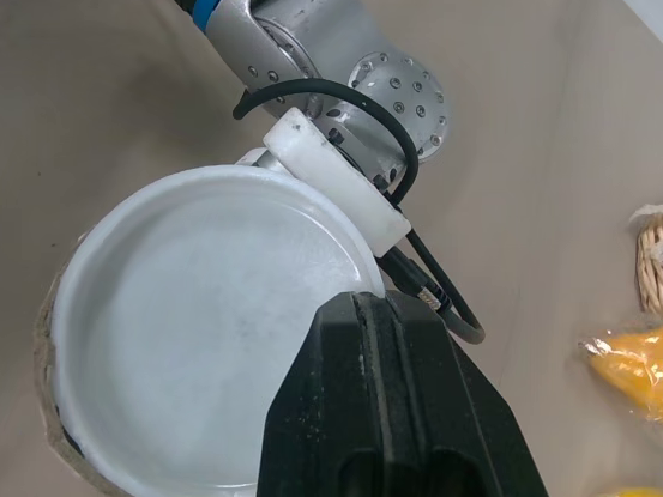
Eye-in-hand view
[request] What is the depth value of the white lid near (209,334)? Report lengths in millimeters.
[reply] 99 mm.
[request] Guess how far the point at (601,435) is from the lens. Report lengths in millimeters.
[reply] 341 mm.
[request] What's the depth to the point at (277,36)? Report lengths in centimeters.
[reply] 20.5 cm.
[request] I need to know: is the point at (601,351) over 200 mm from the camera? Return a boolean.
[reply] True
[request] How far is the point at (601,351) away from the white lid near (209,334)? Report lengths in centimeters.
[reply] 33.8 cm.
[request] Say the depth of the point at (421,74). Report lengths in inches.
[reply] 8.9 in.
